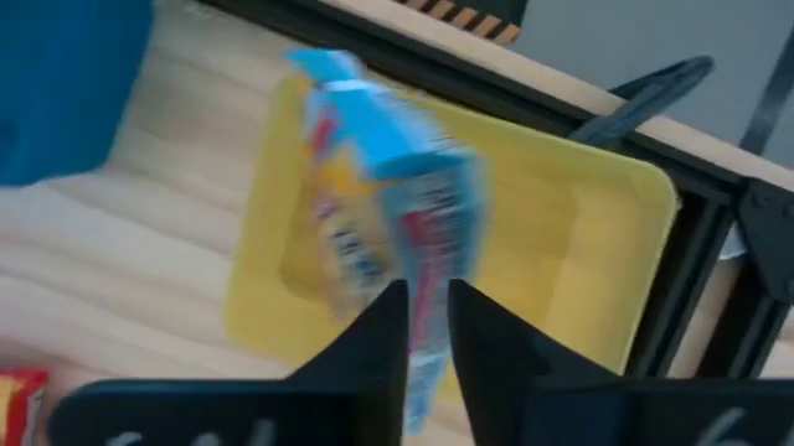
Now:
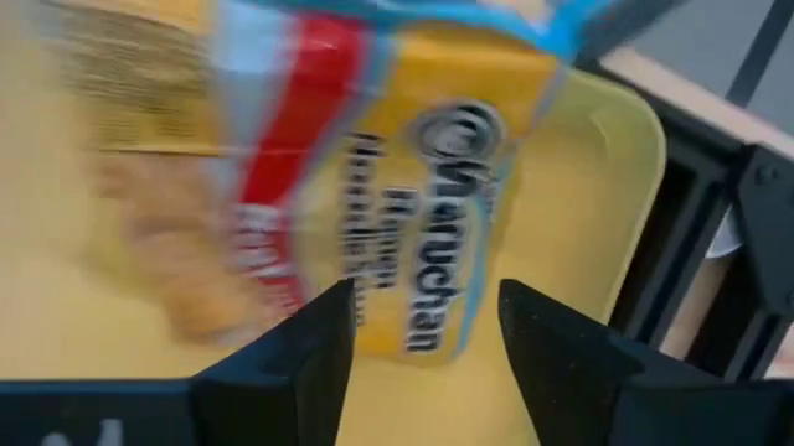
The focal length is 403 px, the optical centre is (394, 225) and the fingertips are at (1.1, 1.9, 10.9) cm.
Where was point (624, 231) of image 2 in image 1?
[656, 241]
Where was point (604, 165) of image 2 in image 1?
[638, 203]
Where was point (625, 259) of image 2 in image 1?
[654, 263]
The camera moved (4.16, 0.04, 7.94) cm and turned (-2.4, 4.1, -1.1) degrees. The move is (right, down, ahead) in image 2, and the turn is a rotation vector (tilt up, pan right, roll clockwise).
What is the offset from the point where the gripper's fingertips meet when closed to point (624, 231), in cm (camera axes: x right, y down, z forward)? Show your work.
Same point in image 1: (656, 241)
Lens distortion: small
Without the rotation = (656, 241) rotated by (2.4, -4.1, 1.1) degrees = (616, 228)
Disparity in x = 616 − 624 = -8 px, too small to triangulate
Estimated depth ≈ 15.6 cm
Right of the camera = (x − centre x) × depth / focal length = (624 − 394) × 15.6 / 403 = 8.9 cm
Down from the camera = (y − centre y) × depth / focal length = (231 − 225) × 15.6 / 403 = 0.2 cm
From the fingertips = (right, down, depth) − fingertips = (8.9, 0.2, 15.6) − (1.1, 1.9, 10.9) = (7.8, -1.7, 4.7) cm
If I closed now, would that point be between the fingertips? no
